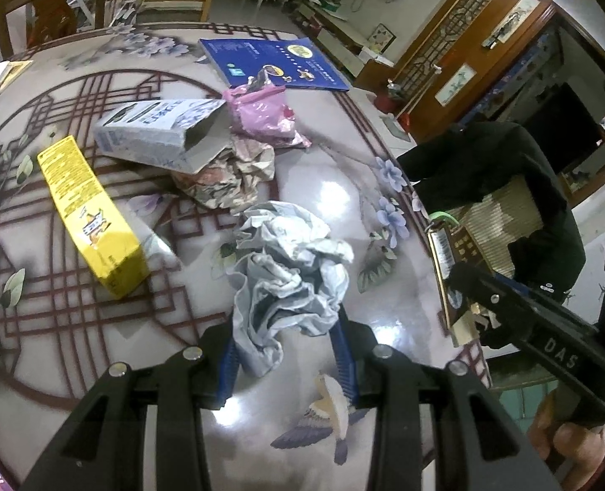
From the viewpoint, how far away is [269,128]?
0.665 ft

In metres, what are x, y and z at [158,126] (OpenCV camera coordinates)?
(-0.094, -0.078, 0.138)

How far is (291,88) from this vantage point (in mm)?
373

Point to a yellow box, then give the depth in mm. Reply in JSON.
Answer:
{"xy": [89, 214], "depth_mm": 124}

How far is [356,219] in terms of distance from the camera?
30.0 cm

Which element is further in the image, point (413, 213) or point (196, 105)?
point (413, 213)

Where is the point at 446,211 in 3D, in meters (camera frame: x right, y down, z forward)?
(0.463, -0.107, 0.734)

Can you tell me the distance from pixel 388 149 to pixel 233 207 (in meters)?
0.311

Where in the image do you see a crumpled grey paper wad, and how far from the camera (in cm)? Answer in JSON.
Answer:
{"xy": [291, 264], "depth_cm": 10.5}

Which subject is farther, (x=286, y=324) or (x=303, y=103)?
(x=303, y=103)

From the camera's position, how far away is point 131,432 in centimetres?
4.3

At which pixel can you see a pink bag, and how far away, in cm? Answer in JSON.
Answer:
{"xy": [261, 115], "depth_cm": 19.1}

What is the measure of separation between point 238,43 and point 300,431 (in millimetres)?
585

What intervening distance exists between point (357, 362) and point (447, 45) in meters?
2.644

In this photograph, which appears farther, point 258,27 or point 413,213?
point 258,27

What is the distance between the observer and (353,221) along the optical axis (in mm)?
297

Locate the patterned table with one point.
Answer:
[40,310]

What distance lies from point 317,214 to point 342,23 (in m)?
3.356

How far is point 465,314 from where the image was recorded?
138 mm

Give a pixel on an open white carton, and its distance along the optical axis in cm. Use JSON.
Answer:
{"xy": [157, 132], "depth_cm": 13.9}

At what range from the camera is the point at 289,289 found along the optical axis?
9.9 centimetres

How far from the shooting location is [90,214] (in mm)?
125
